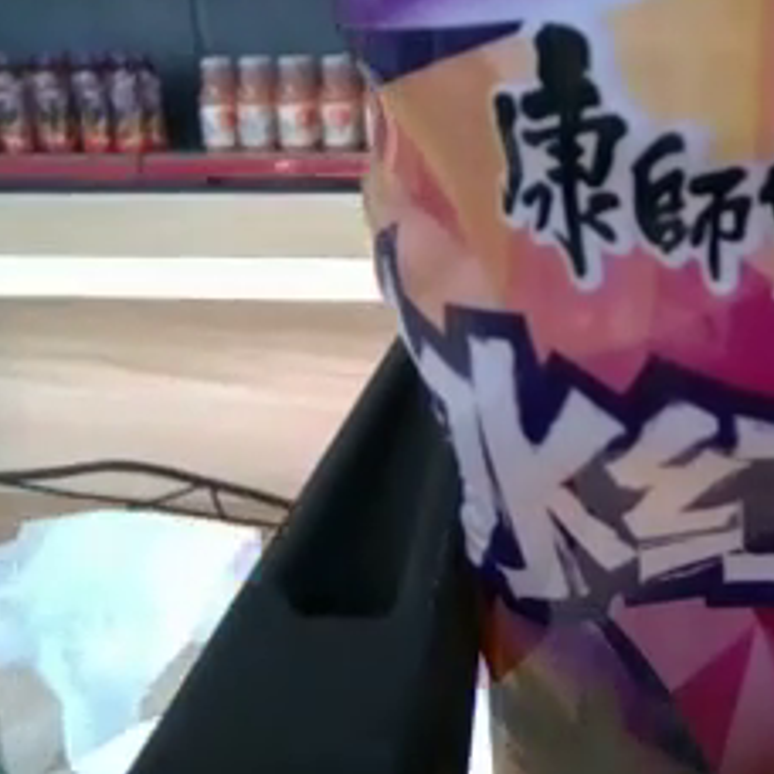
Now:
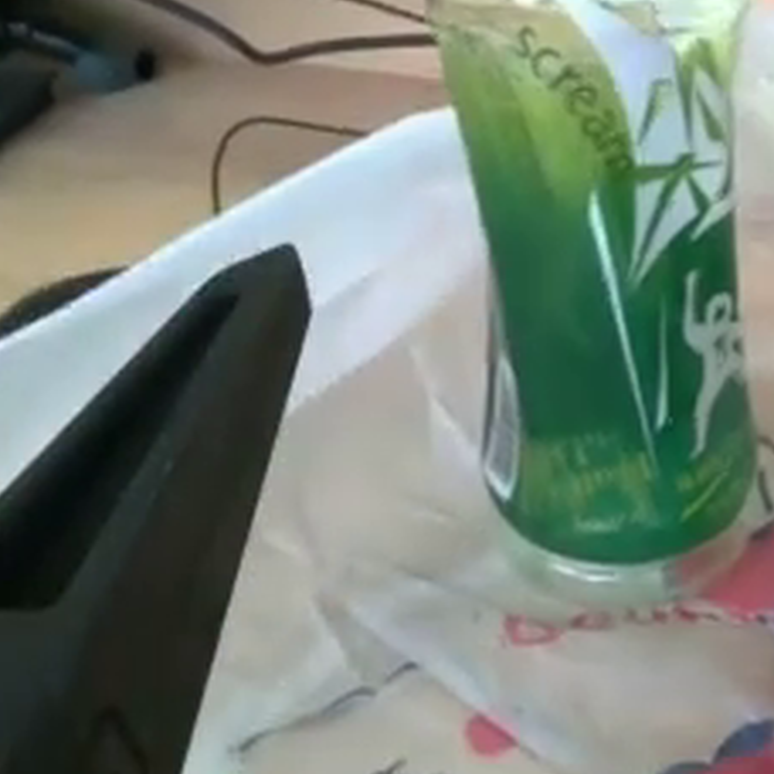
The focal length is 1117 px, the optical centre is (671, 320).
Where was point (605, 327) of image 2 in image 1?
out of view
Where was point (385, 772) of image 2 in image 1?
out of view
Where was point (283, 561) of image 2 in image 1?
out of view
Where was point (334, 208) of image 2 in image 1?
out of view
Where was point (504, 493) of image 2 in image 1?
out of view
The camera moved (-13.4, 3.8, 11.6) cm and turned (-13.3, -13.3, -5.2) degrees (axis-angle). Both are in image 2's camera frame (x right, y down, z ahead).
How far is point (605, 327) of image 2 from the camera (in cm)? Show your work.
Same point in image 1: out of view, so can't triangulate
Depth by eye ≈ 23.0 cm
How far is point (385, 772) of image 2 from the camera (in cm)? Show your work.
Same point in image 1: out of view, so can't triangulate
Depth by eye ≈ 23.8 cm
